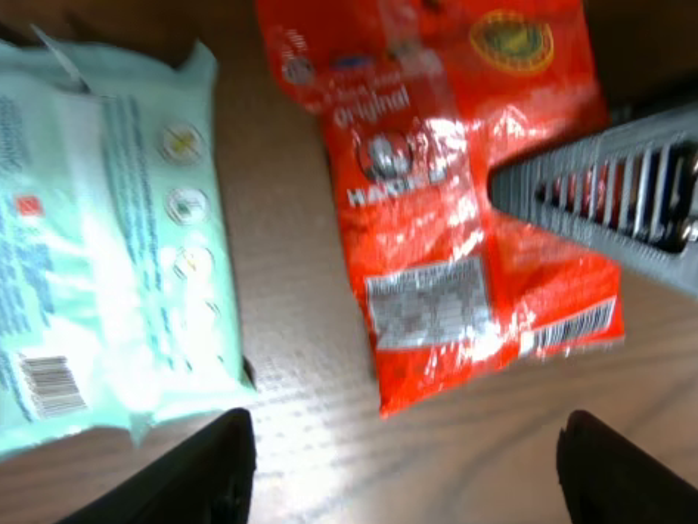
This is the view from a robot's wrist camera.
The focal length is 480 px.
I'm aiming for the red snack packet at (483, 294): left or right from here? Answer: right
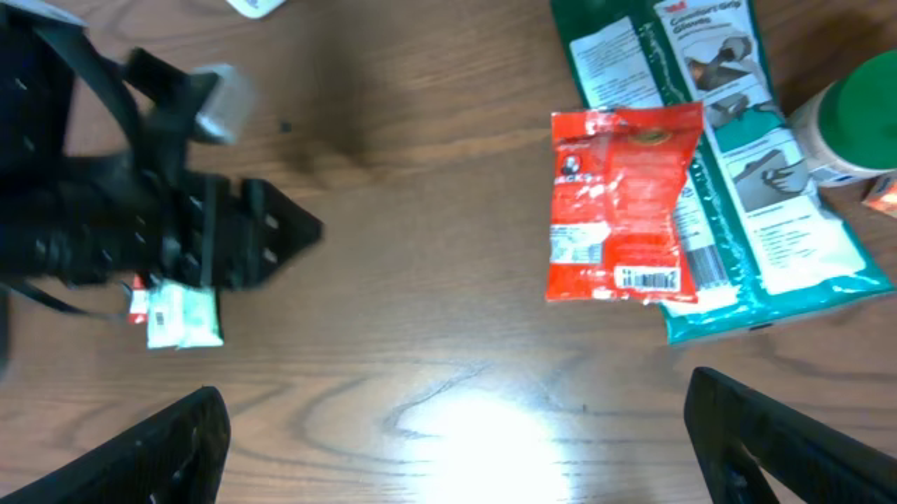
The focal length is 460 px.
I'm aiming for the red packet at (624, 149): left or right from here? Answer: right
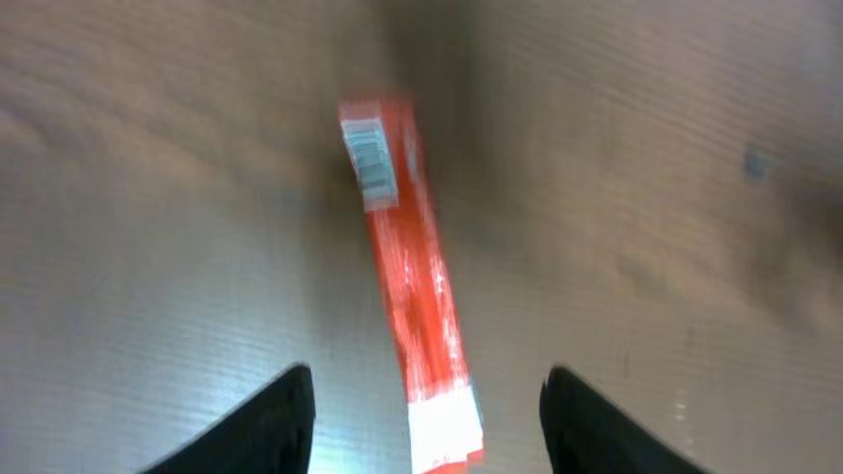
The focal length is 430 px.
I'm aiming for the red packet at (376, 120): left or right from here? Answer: left
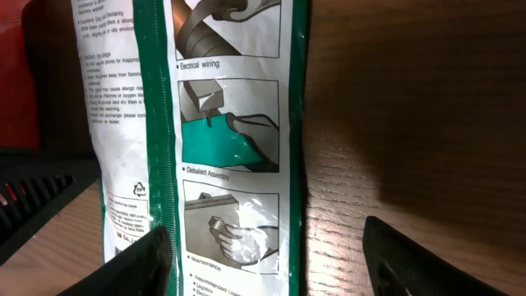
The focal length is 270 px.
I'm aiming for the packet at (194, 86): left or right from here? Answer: left
